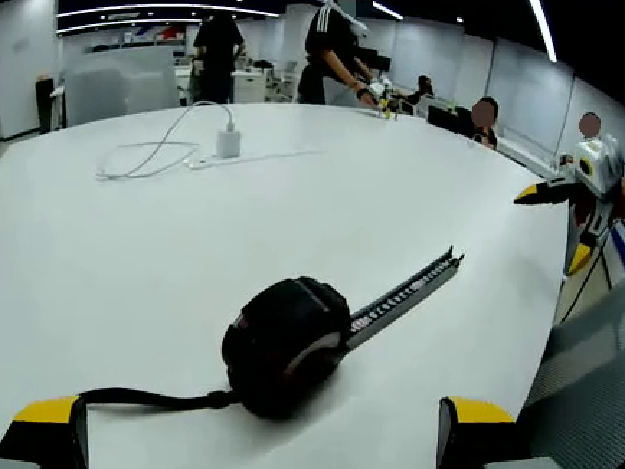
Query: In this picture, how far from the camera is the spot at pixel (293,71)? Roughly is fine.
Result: around 570 cm
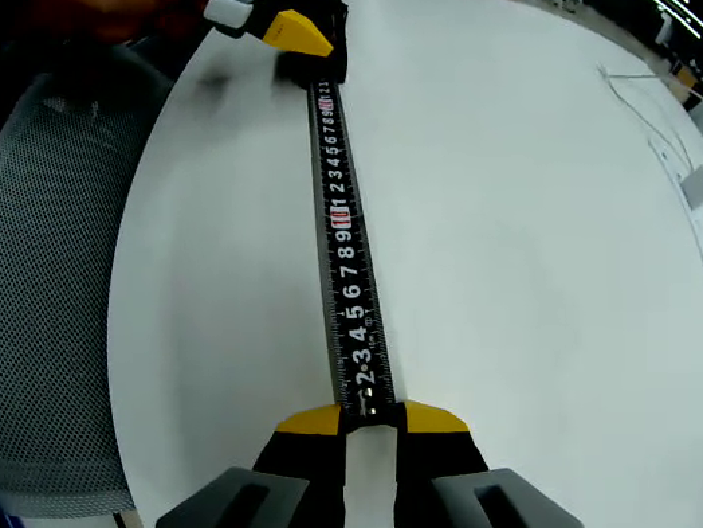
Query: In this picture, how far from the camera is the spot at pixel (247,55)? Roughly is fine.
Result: around 22 cm
